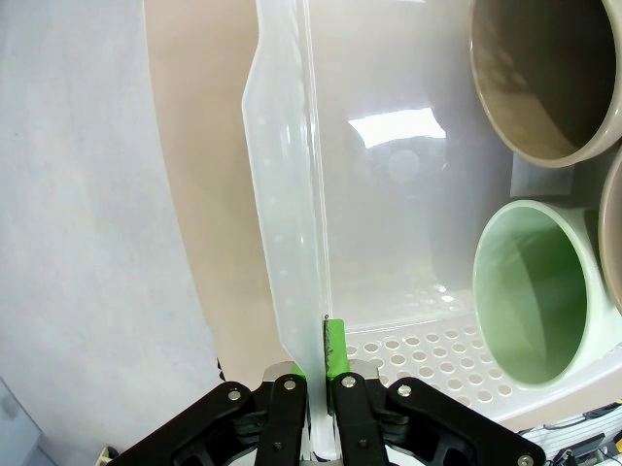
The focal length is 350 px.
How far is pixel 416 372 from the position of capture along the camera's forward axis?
19.6 cm

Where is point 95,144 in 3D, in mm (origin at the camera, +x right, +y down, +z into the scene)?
(-774, -338, 1075)

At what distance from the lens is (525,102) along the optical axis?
14.3 centimetres

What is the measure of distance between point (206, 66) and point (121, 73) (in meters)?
1.061

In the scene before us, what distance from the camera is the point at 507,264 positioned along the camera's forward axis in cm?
16.3

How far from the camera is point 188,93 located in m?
0.184

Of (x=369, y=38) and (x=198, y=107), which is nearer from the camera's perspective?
(x=369, y=38)

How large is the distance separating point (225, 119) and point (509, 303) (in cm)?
18.7

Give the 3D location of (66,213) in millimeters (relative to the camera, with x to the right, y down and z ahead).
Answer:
(-1009, -103, 1213)

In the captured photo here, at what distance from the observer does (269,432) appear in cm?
8.1

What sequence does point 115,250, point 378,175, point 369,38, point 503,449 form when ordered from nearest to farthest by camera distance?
point 503,449 → point 369,38 → point 378,175 → point 115,250

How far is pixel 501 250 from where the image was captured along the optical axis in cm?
16.1

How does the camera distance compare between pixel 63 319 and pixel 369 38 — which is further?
pixel 63 319

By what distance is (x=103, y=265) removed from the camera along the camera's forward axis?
130.7 cm

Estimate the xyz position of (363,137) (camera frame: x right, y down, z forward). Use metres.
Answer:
(0.028, -0.053, 0.178)

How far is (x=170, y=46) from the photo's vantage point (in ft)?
0.562

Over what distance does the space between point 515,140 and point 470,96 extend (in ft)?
0.155

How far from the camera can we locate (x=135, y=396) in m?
1.732

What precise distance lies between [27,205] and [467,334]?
5.622 ft

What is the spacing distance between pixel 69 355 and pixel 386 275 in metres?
2.158

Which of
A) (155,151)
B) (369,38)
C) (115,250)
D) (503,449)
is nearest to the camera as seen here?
(503,449)

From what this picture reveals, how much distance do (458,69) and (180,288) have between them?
1335mm
